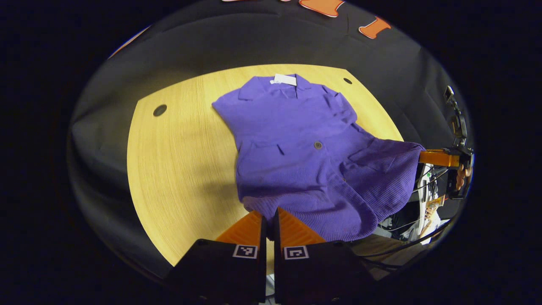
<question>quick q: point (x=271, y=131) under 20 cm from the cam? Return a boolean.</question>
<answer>false</answer>
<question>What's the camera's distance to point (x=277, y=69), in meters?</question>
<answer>0.476 m</answer>
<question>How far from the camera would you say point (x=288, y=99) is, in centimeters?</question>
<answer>39.7 cm</answer>
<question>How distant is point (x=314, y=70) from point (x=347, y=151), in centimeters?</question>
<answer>49.6 cm</answer>
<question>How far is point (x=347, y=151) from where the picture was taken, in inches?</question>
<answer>13.4 in</answer>
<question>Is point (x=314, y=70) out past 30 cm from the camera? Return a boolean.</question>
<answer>true</answer>
